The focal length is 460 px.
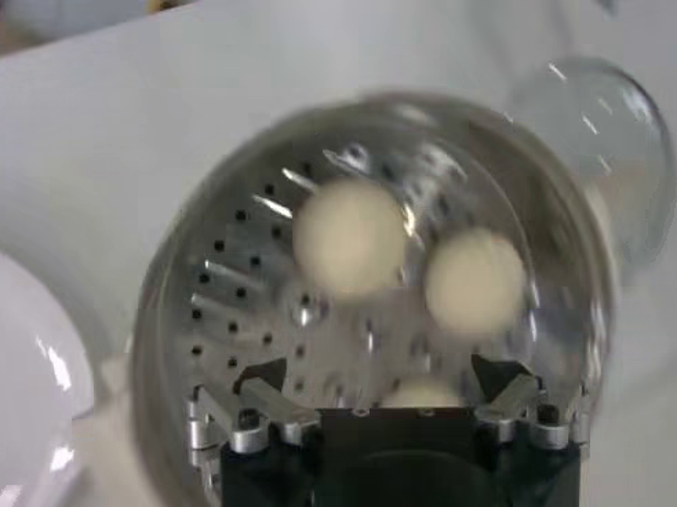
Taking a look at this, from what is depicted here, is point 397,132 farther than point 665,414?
No

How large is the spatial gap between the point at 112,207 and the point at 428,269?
283 mm

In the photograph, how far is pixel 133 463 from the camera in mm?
242

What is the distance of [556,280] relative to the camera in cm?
33.1

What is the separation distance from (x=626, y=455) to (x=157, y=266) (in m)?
0.559

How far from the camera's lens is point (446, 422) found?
0.154 m

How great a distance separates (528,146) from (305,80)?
0.251m

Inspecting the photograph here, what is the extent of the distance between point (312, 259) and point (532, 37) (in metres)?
0.395

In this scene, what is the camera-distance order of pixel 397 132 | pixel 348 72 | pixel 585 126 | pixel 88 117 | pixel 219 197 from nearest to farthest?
pixel 219 197
pixel 397 132
pixel 88 117
pixel 348 72
pixel 585 126

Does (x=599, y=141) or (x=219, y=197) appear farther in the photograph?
(x=599, y=141)

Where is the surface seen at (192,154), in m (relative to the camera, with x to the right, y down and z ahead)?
(-0.133, -0.090, 0.423)

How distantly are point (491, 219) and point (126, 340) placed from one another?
34.1cm

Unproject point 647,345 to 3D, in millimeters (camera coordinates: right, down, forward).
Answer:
(422, 125, 592)

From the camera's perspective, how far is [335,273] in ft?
0.897

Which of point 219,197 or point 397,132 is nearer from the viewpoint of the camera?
point 219,197

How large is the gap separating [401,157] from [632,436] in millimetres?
472

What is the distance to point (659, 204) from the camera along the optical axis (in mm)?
557

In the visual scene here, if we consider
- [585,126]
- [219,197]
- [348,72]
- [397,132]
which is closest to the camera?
[219,197]

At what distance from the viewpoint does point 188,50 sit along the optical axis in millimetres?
413

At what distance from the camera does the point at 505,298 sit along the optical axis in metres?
0.300

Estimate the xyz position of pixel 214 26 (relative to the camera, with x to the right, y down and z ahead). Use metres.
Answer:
(-0.111, -0.203, 0.416)

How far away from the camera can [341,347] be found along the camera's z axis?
0.324 meters

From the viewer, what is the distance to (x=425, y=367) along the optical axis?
0.341 metres
